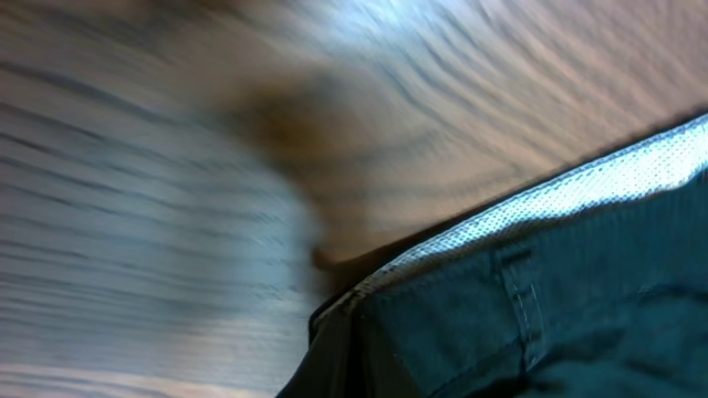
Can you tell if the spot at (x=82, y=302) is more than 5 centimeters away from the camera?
Yes

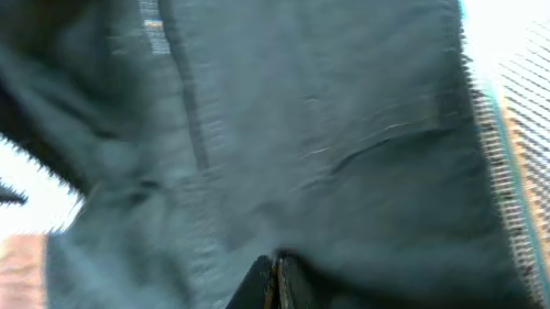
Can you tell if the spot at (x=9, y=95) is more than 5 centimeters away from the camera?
Yes

